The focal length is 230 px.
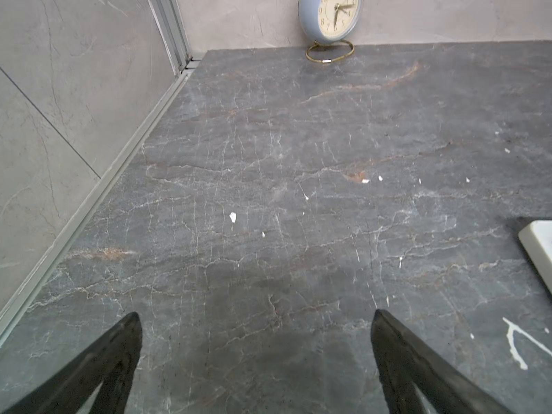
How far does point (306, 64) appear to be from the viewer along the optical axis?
35.8 cm

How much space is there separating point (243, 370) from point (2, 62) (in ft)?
1.102

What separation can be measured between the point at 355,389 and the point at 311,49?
1.368ft

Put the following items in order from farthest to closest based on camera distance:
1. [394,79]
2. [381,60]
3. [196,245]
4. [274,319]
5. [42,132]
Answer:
1. [381,60]
2. [394,79]
3. [42,132]
4. [196,245]
5. [274,319]

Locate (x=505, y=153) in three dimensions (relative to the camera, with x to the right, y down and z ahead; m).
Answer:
(0.217, -0.048, 0.238)

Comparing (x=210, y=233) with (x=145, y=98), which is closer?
(x=210, y=233)

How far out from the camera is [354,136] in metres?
0.263

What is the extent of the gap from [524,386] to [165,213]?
274 mm

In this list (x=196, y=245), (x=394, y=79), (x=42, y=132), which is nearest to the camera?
(x=196, y=245)

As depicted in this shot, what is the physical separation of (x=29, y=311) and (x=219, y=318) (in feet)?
0.529

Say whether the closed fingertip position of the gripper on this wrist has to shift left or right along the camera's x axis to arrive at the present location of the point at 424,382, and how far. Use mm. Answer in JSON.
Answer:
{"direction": "right", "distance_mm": 50}

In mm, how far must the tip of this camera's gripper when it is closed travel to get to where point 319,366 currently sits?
82

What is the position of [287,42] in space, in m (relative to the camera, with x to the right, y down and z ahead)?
(0.019, -0.280, 0.414)

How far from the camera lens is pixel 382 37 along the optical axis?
1.264 feet

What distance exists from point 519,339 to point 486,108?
230 mm

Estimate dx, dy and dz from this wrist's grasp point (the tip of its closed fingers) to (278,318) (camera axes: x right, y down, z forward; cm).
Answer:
(1.0, 2.7, 7.3)

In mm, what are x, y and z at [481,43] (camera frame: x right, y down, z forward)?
(295, -222, 352)

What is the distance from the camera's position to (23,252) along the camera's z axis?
0.233 meters

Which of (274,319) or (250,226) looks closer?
(274,319)

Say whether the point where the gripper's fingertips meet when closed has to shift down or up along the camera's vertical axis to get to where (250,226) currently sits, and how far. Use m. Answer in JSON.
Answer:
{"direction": "up", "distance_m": 0.031}

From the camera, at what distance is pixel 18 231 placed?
0.226 metres

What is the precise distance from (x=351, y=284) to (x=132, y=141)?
371 mm

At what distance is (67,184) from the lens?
0.270m

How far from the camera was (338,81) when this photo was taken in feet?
1.069

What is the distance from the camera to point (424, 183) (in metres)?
0.225

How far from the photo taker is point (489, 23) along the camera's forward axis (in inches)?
14.25

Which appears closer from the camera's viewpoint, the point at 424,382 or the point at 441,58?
the point at 424,382
